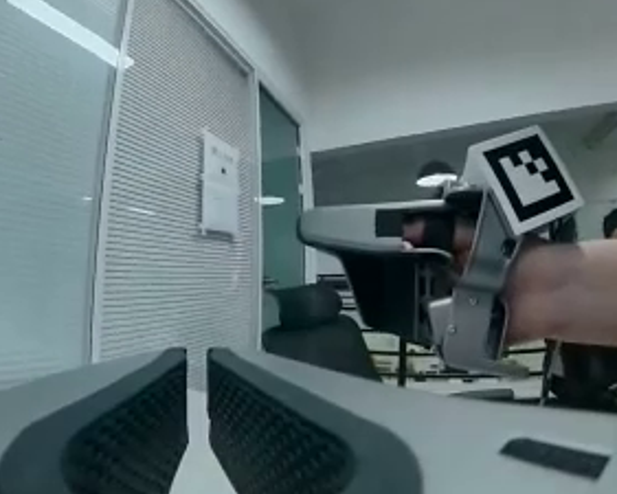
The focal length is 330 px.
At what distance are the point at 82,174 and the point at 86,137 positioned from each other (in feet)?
0.40

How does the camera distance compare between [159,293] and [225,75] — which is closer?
[159,293]

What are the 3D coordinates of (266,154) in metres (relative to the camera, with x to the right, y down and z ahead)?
(-0.270, -0.634, 2.231)

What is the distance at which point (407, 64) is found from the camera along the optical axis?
111.59 inches

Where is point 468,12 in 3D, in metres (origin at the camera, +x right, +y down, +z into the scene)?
(1.643, -2.074, 2.689)

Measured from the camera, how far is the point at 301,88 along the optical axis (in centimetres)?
297.5

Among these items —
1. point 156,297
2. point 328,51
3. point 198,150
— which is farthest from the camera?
point 328,51

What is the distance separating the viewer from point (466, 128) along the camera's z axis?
2.73m

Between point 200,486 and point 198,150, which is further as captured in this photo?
point 198,150

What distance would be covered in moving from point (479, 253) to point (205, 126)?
4.848 feet

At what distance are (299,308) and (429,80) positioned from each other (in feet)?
8.39

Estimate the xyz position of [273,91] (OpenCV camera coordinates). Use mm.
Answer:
(-215, -1143, 2285)

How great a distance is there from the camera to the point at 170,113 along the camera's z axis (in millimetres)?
1193

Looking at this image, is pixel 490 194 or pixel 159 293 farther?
pixel 159 293

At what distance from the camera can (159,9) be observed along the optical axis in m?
1.12

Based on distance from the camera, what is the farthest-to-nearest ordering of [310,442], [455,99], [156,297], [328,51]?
[328,51] > [455,99] > [156,297] > [310,442]

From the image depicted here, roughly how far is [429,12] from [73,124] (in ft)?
10.94

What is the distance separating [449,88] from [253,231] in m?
2.17

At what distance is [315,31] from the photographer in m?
3.07

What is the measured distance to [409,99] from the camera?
2812 millimetres

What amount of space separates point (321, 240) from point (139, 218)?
38.61 inches

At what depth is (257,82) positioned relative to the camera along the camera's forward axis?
2.00 m

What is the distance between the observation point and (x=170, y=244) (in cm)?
118.6
